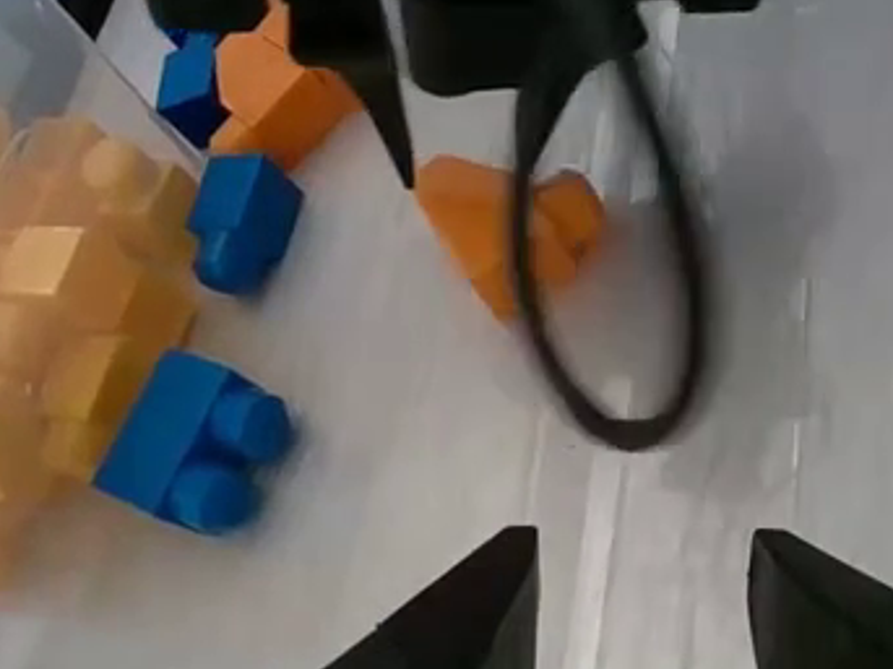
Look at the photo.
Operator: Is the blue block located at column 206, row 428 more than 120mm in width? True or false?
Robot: false
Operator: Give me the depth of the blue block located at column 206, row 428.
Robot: 323mm
